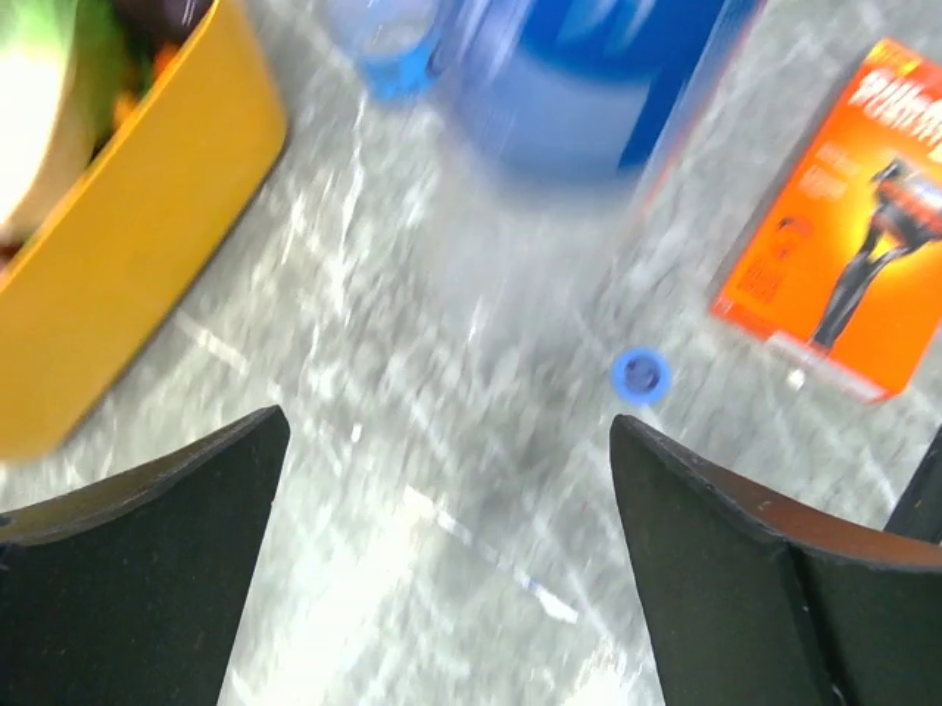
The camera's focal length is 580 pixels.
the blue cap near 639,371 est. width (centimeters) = 3.2
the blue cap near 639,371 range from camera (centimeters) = 31.9
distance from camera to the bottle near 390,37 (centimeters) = 31.7
